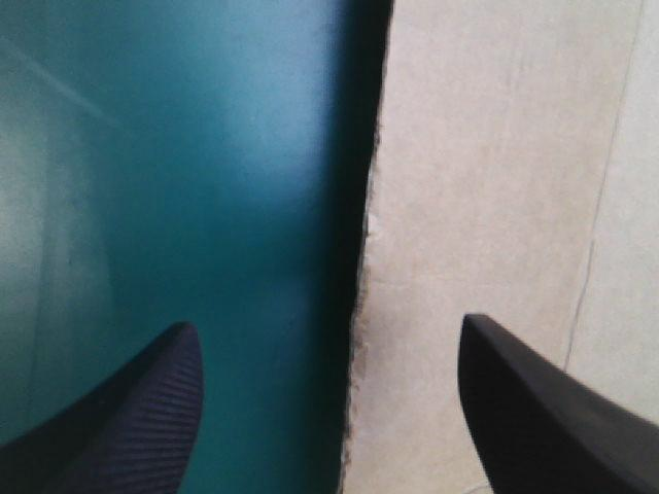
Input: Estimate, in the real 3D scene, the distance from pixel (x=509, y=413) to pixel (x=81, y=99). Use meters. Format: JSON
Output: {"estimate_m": 0.131}
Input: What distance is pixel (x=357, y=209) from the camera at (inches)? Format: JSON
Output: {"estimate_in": 6.6}
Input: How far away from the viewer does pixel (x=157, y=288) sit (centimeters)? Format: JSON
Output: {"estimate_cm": 15.7}
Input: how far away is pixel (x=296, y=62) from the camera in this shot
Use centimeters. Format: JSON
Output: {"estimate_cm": 15.2}
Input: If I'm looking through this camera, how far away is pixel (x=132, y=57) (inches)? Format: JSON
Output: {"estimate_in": 5.6}
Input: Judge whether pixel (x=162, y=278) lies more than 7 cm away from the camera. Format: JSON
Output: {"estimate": true}
